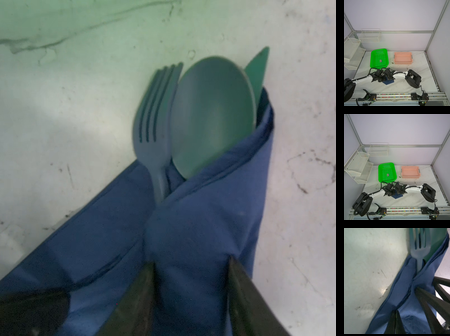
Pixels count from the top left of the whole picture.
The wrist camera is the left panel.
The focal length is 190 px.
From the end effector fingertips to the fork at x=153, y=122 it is 7.0 cm.
